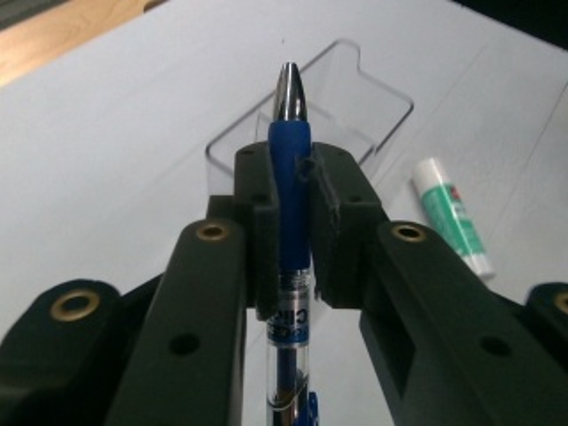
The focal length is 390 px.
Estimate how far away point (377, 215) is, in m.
0.084
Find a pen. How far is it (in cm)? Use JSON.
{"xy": [290, 142], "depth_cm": 10.6}
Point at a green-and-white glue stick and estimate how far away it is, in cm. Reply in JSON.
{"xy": [451, 224], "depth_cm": 26.7}
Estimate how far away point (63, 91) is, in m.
0.330
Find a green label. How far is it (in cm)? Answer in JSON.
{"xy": [441, 199], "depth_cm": 27.8}
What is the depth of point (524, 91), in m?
0.395
